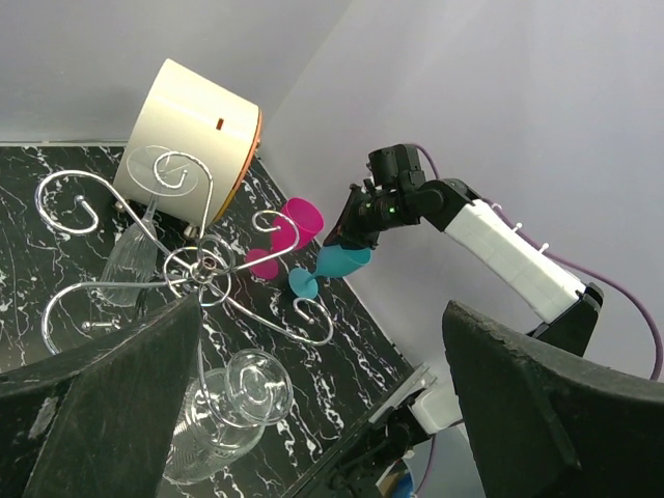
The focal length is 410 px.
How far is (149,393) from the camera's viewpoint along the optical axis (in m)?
0.11

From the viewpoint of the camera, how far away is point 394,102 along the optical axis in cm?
87.0

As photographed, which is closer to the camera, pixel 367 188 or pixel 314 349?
pixel 367 188

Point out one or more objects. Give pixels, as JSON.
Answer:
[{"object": "silver wire rack", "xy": [202, 260]}]

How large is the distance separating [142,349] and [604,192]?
76.6 cm

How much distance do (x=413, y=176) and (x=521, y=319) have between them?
41.1 centimetres

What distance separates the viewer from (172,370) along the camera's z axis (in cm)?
12.2

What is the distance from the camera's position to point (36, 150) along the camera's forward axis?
687 millimetres

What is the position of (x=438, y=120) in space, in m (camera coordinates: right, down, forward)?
(0.229, -0.264, 0.816)

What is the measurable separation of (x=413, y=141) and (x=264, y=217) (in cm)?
37.3

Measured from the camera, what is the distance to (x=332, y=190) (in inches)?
40.03

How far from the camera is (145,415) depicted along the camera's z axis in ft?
0.34

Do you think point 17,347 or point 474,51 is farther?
point 474,51

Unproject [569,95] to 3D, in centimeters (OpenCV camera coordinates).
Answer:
(40.7, -26.0, 66.9)

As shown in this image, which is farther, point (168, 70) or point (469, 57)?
point (469, 57)

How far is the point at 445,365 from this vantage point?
928 mm

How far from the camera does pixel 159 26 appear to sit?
69.6 cm

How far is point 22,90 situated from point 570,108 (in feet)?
2.92
